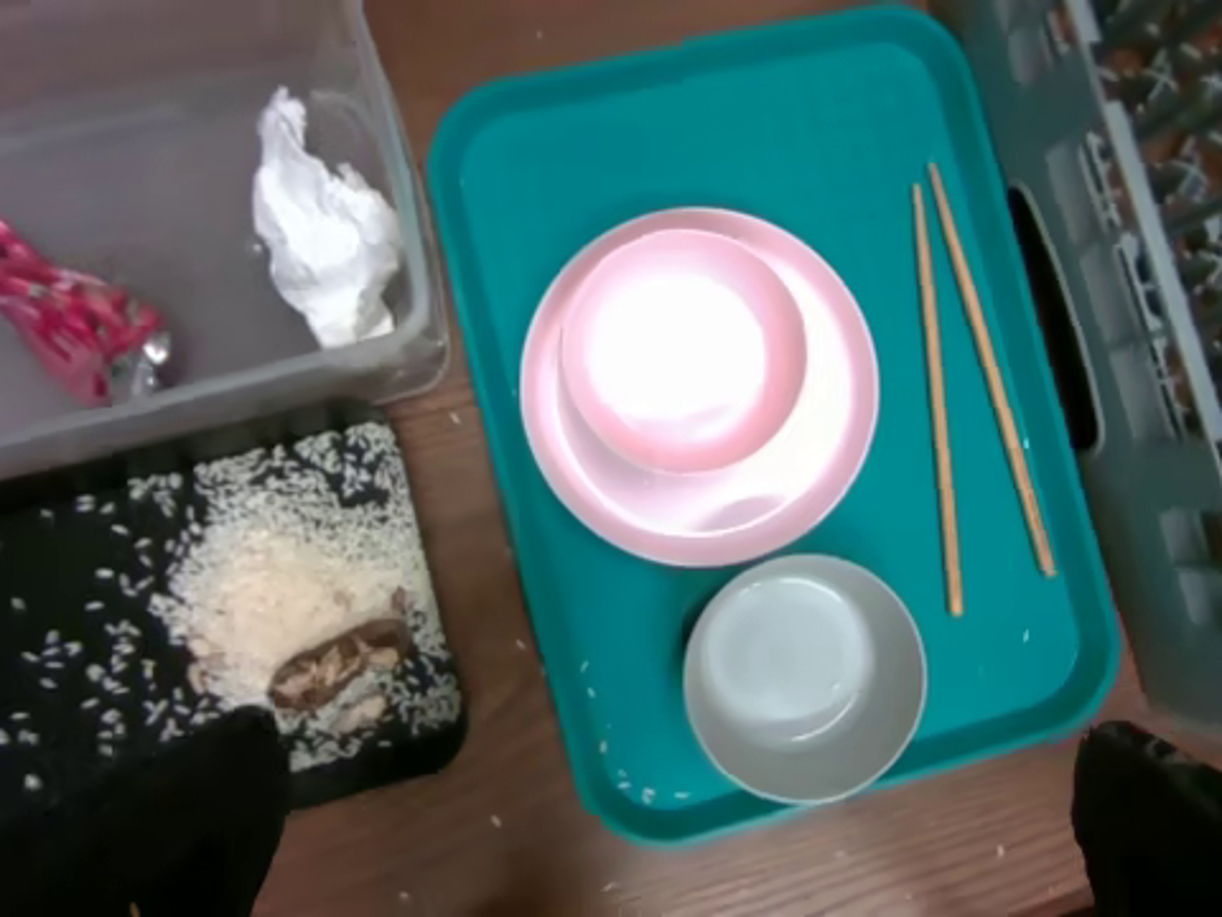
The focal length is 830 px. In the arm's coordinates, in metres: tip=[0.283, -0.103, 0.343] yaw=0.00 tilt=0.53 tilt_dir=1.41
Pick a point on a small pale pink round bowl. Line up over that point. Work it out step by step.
Small pale pink round bowl: pixel (686, 334)
Spot straight below the gripper: (617, 564)
Gap right in the picture ≈ 0.034 m
Gap up in the picture ≈ 0.122 m
Picture right, in the arm's axes = (cos(yaw), sin(yaw)) = (cos(0.00), sin(0.00)) = (1.000, 0.000)
Picture up, in the arm's axes = (-sin(yaw), cos(yaw)) = (0.000, 1.000)
Move = gap right * picture right + gap up * picture up = 0.034 * (1.000, 0.000) + 0.122 * (0.000, 1.000) = (0.034, 0.122) m
Target = tip + move = (0.283, -0.103) + (0.034, 0.122) = (0.317, 0.019) m
Distance to move = sqrt(0.034^2 + 0.122^2) = 0.127 m
Lined up before moving (within 0.02 m)? 0.127 >= 0.02, so no
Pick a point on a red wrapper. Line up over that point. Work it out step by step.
Red wrapper: pixel (85, 327)
Spot straight below the gripper: (617, 564)
Gap right in the picture ≈ -0.259 m
Gap up in the picture ≈ 0.113 m
Picture right, in the arm's axes = (cos(yaw), sin(yaw)) = (cos(0.00), sin(0.00)) = (1.000, 0.000)
Picture up, in the arm's axes = (-sin(yaw), cos(yaw)) = (0.000, 1.000)
Move = gap right * picture right + gap up * picture up = -0.259 * (1.000, 0.000) + 0.113 * (0.000, 1.000) = (-0.259, 0.113) m
Target = tip + move = (0.283, -0.103) + (-0.259, 0.113) = (0.024, 0.010) m
Distance to move = sqrt((-0.259)^2 + 0.113^2) = 0.283 m
Lined up before moving (within 0.02 m)? 0.283 >= 0.02, so no
